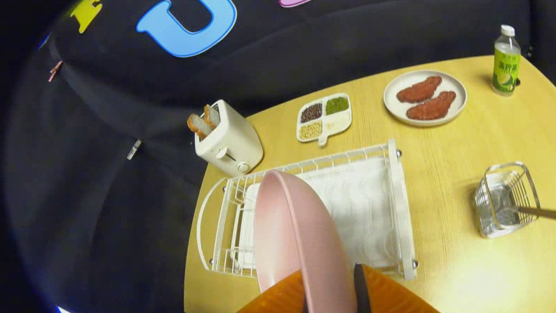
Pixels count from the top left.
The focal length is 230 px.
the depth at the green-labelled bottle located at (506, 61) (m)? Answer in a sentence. Seen from the camera, the green-labelled bottle located at (506, 61) lies at a depth of 0.251 metres.
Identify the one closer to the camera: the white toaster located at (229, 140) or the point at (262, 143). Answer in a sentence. Of the white toaster located at (229, 140) and the point at (262, 143), nearest the camera position is the white toaster located at (229, 140).
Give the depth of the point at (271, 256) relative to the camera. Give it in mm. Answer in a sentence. The distance between the lens and the point at (271, 256) is 225 millimetres.
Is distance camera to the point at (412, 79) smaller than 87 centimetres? yes
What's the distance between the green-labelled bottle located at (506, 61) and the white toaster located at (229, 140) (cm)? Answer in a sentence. The real-world distance between the green-labelled bottle located at (506, 61) and the white toaster located at (229, 140) is approximately 66.6 centimetres.
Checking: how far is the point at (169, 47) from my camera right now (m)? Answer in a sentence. The point at (169, 47) lies at roughly 0.610 metres from the camera.
